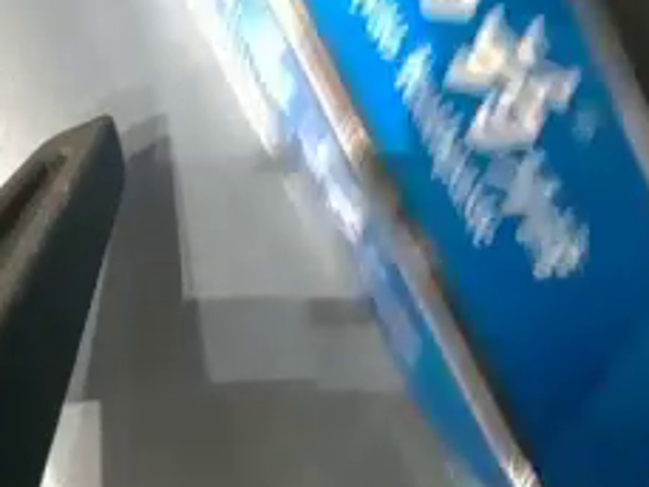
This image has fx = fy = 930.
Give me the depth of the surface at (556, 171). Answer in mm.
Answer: Roughly 114 millimeters.
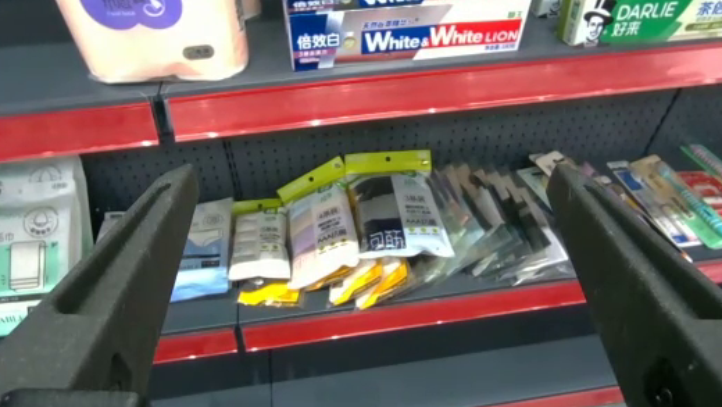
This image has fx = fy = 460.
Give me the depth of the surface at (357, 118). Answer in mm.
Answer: Roughly 433 millimeters.
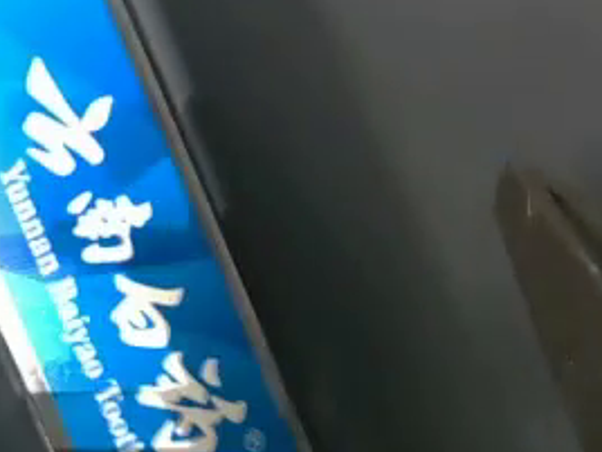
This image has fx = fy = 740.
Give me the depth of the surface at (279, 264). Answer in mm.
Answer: Roughly 173 millimeters.
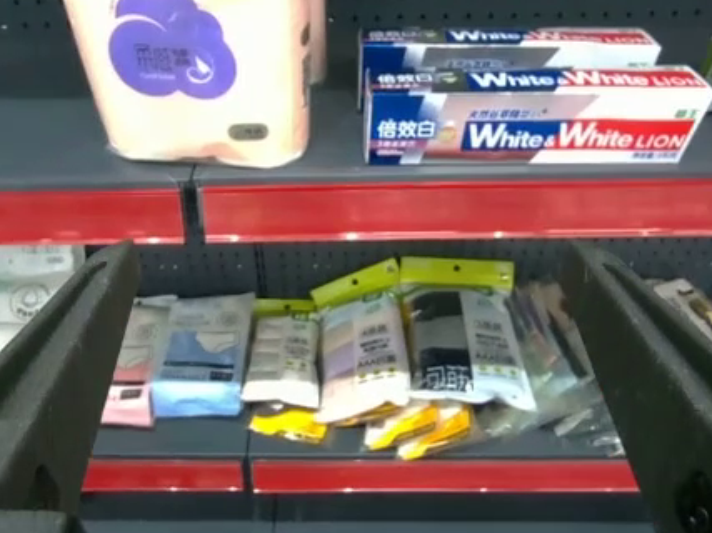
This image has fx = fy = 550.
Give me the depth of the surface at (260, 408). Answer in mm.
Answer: Roughly 698 millimeters.
